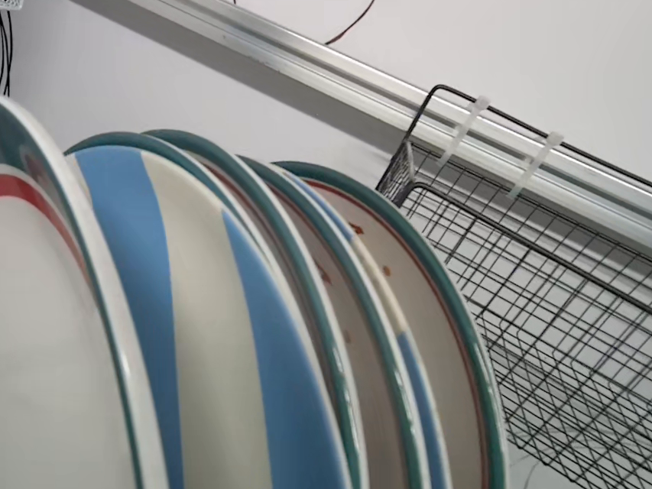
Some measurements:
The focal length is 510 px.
Prompt: Determine whether pixel (46,72) is positioned at a distance of less than 0.2 meters from the camera.
Response: No.

Prompt: Give me the range from the camera to pixel (606,231). [metres] Reply in plain English.
Response: Seen from the camera, pixel (606,231) lies at a depth of 0.422 meters.

Prompt: Next: pixel (332,14) or pixel (251,176), which is closer to the camera? Reply in plain English.
Response: For pixel (332,14) versus pixel (251,176), closer to the camera is pixel (251,176).

